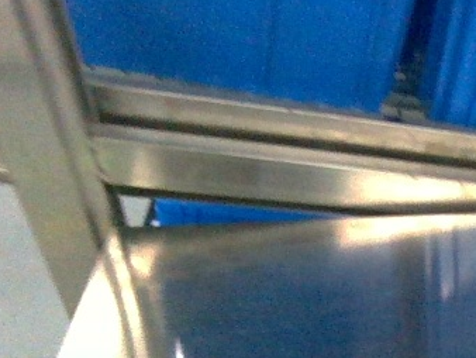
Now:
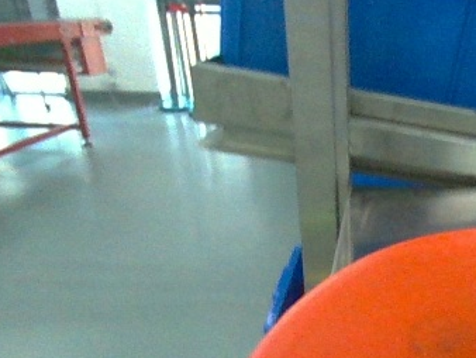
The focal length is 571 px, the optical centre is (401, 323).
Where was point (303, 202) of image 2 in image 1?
[47, 248]
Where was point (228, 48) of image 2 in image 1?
out of view
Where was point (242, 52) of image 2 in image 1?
out of view
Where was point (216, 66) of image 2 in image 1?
out of view
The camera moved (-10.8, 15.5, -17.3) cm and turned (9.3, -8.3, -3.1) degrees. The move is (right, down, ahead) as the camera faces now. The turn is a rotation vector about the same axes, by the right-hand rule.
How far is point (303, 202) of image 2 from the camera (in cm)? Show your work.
Match in image 1: (47, 248)
Lens distortion: small
Without the rotation = (47, 248) rotated by (-9.3, 8.3, 3.1) degrees = (157, 328)
Parallax in x = 157 − 303 = -146 px
Pixels from centre = 157 − 401 = -244 px
Depth = (focal length × move right − pixels from centre × move ahead) ÷ parallax = (571 × (-10.8) − (-244) × (-17.3)) ÷ (-146) = (-6166.8 − 4221.2) ÷ (-146) = -10388 ÷ (-146) = 71.2 cm
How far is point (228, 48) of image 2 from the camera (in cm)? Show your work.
Match in image 1: out of view, so can't triangulate
Depth ≈ 72.6 cm
